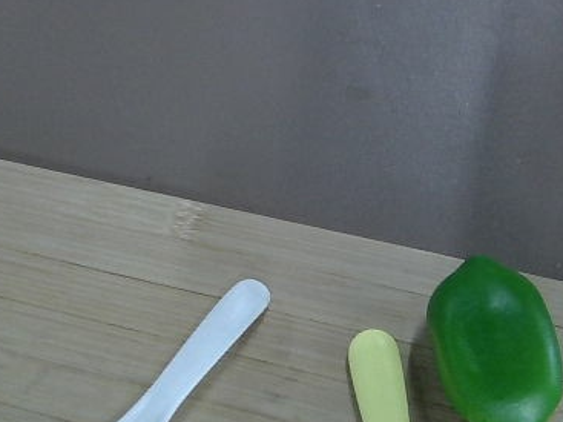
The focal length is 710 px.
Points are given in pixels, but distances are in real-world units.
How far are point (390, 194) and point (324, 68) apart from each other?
2.96 inches

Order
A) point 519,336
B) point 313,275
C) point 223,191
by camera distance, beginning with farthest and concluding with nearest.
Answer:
point 223,191
point 313,275
point 519,336

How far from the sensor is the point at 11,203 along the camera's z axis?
1.143ft

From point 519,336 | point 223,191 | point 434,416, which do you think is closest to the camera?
point 519,336

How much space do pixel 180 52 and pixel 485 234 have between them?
0.596 feet

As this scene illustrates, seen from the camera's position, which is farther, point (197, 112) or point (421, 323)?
point (197, 112)

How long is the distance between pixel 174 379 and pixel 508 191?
0.179m

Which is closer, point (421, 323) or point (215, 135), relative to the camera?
point (421, 323)

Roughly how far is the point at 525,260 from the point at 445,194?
0.160 feet

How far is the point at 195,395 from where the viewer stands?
317mm

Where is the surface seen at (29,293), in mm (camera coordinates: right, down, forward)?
(-116, 38, 336)

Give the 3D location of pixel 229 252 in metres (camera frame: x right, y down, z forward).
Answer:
(-0.024, 0.019, 0.331)

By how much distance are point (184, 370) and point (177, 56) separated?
0.164 m

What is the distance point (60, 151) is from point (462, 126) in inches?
8.00

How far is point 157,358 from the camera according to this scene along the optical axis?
12.71 inches

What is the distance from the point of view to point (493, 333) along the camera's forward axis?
10.47 inches

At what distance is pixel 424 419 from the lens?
0.303 metres

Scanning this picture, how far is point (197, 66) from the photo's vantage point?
37.2 centimetres

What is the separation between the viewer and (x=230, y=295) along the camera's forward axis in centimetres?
31.9

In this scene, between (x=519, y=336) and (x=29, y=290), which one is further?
(x=29, y=290)

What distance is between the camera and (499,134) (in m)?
0.346

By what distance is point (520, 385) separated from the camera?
26.1 cm

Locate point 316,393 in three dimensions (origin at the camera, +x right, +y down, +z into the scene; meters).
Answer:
(0.016, 0.080, 0.311)
